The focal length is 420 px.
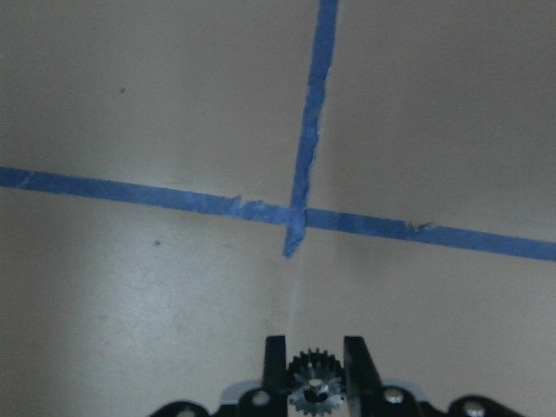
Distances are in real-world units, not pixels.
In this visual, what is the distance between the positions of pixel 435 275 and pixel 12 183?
0.728 ft

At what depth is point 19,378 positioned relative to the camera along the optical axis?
23.2 cm

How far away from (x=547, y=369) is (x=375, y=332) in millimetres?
99

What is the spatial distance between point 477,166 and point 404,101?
0.050 metres

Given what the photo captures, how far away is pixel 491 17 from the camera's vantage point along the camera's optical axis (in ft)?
0.637

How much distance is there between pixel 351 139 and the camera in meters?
0.205

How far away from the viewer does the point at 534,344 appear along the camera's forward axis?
222 mm

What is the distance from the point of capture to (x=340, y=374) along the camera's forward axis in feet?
0.511

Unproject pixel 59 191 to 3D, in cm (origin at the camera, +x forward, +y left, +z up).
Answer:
(21.4, 11.1, 0.8)

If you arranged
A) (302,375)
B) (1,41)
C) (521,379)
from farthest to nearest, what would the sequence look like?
(521,379) > (1,41) > (302,375)

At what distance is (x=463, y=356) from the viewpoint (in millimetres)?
224

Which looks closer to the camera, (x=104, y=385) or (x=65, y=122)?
(x=65, y=122)

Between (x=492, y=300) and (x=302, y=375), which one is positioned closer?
(x=302, y=375)

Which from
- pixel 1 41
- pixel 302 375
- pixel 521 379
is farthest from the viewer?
pixel 521 379

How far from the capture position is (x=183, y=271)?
8.62 inches

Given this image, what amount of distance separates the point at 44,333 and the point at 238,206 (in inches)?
4.99

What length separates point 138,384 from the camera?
0.231 meters

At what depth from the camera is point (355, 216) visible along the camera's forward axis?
0.212m

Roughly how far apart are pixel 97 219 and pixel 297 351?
12.5 centimetres

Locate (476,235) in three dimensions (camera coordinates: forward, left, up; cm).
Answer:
(21.2, -10.2, -1.4)

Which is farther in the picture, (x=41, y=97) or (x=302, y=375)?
(x=41, y=97)

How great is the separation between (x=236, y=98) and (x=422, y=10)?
0.319ft

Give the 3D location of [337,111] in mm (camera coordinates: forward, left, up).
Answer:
(203, -29, 47)
